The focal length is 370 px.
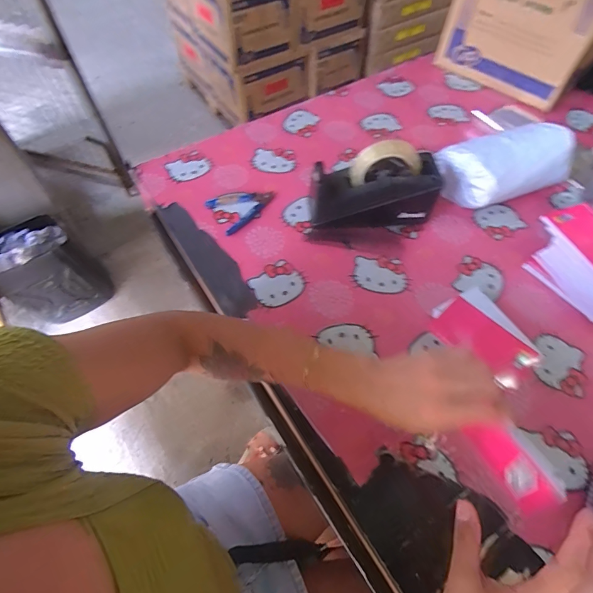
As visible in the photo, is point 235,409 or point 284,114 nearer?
point 284,114

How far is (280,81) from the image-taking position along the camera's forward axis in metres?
2.019

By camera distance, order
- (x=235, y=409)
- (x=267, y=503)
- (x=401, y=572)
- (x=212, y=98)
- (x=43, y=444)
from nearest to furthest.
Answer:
(x=43, y=444)
(x=401, y=572)
(x=267, y=503)
(x=235, y=409)
(x=212, y=98)

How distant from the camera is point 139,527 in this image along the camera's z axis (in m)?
0.258

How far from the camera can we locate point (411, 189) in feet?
1.906

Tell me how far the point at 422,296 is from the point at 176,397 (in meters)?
1.116

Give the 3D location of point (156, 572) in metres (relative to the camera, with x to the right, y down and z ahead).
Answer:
(-0.095, 0.186, 0.252)

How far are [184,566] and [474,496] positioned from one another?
328mm

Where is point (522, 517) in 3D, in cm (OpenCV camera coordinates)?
(25.8, 25.1, 42.6)

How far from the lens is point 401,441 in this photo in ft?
1.510

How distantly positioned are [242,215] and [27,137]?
7.102ft

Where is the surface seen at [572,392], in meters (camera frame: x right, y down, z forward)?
(0.369, 0.128, 0.499)

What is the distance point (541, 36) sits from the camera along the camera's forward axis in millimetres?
747

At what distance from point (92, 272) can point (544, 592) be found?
4.988ft

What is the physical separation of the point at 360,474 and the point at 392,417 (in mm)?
129

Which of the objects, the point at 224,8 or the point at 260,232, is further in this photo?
the point at 224,8

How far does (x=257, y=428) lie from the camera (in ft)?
4.311

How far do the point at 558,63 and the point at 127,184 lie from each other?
1.842 meters

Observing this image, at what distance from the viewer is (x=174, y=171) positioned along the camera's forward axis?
2.326 ft

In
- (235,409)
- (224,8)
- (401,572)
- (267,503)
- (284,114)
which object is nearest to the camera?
(401,572)

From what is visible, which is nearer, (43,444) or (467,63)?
(43,444)

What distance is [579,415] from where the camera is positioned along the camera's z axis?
1.582 feet

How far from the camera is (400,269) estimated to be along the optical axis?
23.54 inches
